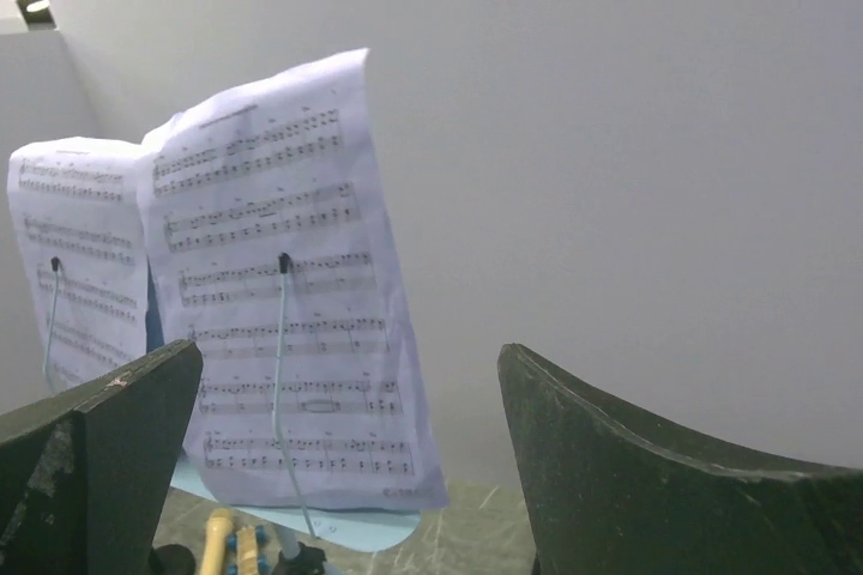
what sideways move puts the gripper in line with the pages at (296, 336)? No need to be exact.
left by 4 cm
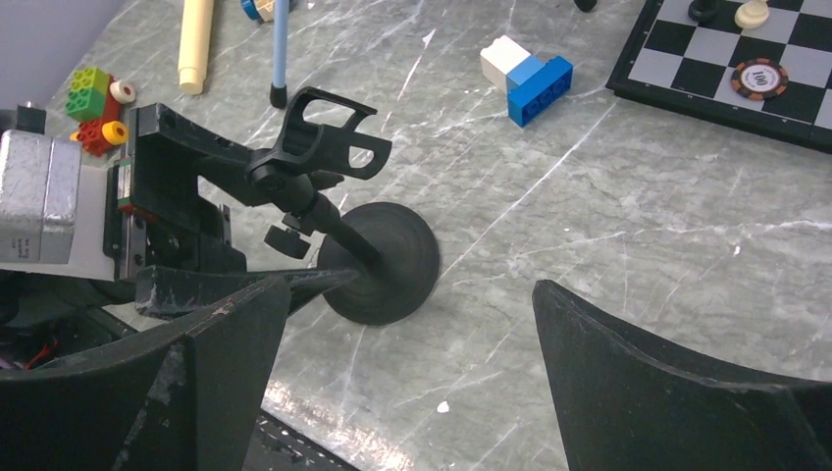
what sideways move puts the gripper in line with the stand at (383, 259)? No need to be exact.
left by 3 cm
